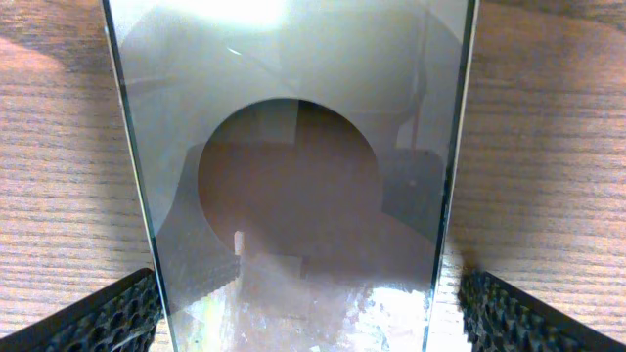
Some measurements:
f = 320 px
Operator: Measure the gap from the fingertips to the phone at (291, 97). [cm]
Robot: 5.6
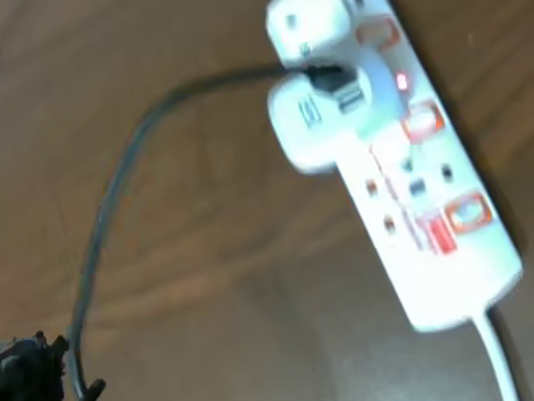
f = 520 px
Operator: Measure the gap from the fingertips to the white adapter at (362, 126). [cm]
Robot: 17.7
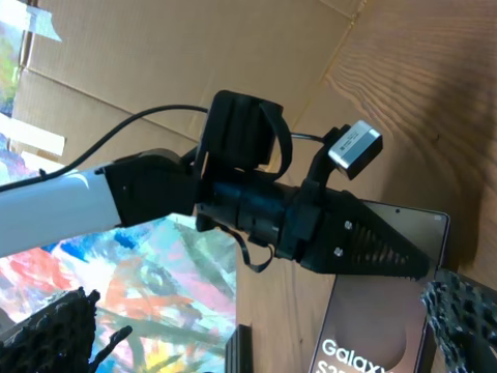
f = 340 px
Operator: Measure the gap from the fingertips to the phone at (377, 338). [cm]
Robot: 20.3
